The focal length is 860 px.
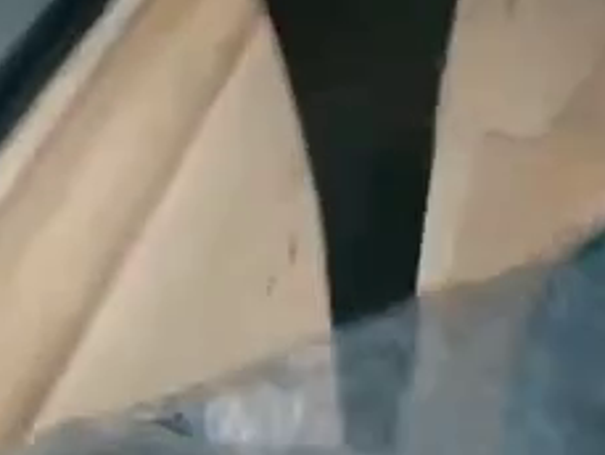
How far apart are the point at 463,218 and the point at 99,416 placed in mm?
119

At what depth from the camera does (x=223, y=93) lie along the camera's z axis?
287mm

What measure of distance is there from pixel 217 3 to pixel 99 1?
0.043 meters

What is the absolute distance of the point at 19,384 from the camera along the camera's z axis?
8.45 inches

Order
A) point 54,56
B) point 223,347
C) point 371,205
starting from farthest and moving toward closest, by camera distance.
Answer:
1. point 54,56
2. point 223,347
3. point 371,205

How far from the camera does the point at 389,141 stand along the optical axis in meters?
0.097

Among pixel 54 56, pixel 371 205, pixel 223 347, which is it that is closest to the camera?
pixel 371 205

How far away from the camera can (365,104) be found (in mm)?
95

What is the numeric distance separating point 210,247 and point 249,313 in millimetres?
26

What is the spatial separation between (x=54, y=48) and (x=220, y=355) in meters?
0.138

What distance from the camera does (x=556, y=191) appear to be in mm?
263

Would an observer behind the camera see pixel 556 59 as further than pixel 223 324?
Yes

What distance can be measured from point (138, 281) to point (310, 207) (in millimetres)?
55

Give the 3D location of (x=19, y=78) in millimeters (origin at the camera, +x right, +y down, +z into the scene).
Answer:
(-93, -49, 292)

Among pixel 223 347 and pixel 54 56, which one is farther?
pixel 54 56

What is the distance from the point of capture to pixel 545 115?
0.935 feet

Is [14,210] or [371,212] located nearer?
[371,212]

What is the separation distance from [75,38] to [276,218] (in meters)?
0.108

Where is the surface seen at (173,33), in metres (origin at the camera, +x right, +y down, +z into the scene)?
(-0.045, -0.067, 0.306)

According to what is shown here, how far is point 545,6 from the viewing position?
1.063 ft

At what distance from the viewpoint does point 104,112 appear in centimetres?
27.9

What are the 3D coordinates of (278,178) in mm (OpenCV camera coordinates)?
(-7, -14, 263)

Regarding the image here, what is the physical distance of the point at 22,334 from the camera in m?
0.224
